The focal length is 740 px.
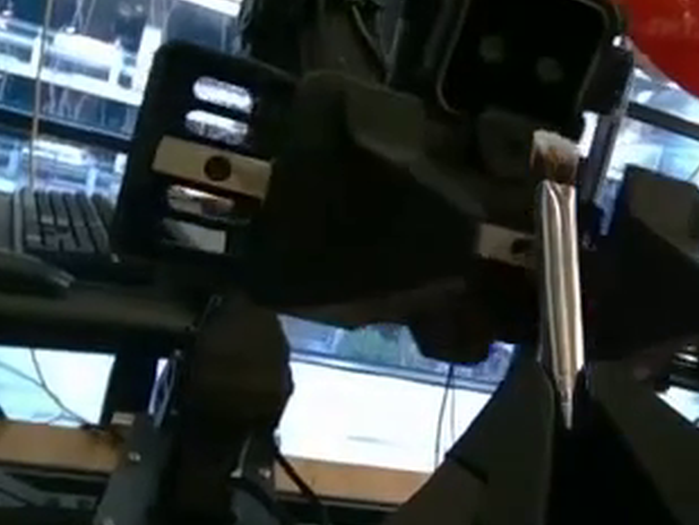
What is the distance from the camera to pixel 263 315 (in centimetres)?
55.4

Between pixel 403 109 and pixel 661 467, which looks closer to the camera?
pixel 661 467

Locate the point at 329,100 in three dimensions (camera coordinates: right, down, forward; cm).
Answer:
(-0.4, -3.7, 17.3)

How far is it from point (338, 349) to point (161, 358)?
2742 millimetres

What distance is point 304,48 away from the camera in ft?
1.466

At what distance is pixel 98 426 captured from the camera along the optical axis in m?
0.724

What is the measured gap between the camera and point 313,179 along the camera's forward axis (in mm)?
173

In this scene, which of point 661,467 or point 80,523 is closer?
point 661,467

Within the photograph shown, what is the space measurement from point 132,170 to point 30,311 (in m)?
0.719

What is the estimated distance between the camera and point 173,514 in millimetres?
563

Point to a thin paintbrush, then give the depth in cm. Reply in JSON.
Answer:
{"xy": [557, 286], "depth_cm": 10.7}

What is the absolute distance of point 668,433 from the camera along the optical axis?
0.241ft

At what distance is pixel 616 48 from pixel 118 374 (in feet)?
2.596

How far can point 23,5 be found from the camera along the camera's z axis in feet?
11.174

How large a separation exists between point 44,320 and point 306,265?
74.8cm

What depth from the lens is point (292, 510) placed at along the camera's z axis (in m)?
0.624

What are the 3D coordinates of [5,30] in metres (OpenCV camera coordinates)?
(-1.408, -0.975, 3.422)

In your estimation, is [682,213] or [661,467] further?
[682,213]
